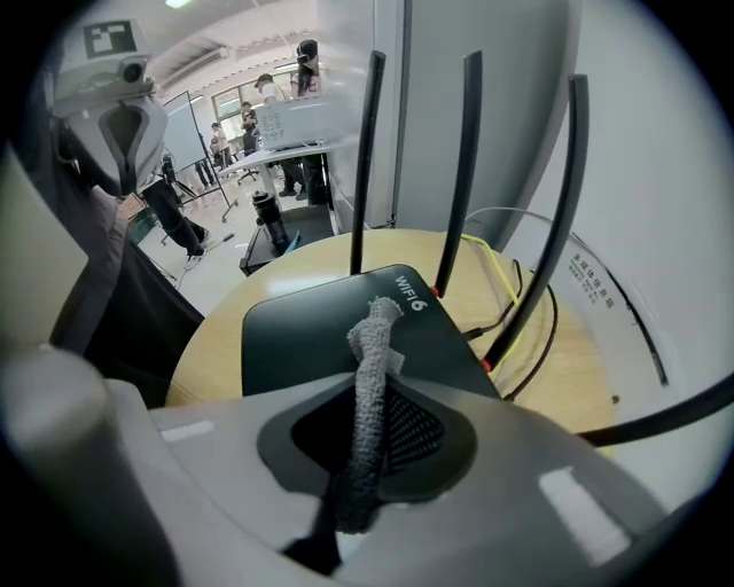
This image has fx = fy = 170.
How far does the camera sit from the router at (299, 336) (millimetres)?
131 millimetres
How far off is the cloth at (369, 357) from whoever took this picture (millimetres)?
99 millimetres
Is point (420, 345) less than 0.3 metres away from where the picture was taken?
Yep
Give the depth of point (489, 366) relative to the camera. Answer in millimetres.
119 millimetres
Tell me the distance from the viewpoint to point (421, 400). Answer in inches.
2.7 inches
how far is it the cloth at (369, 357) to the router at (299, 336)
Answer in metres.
0.064 metres
